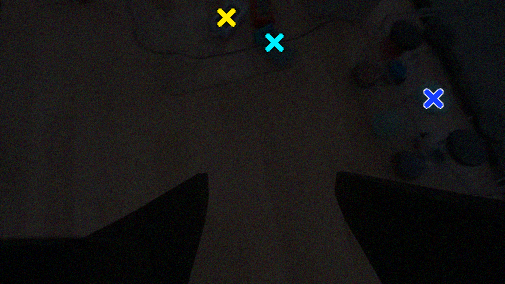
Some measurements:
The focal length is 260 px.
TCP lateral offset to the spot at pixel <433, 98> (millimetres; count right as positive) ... +215
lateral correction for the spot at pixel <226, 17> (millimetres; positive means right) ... -51
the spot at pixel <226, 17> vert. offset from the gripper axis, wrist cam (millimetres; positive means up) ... +96
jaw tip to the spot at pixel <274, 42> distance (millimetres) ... 346
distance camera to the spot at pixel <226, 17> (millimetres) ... 403
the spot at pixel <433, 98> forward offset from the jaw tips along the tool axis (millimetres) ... 220
